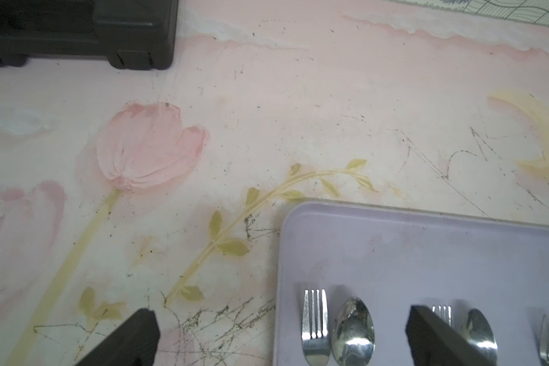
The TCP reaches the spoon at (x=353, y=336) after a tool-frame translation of two inches to the right, five inches down and three inches forward.
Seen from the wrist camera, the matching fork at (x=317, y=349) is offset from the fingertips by one inch to the right.
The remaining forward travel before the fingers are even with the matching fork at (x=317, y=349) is three inches.
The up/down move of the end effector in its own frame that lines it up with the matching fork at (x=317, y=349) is five inches down.
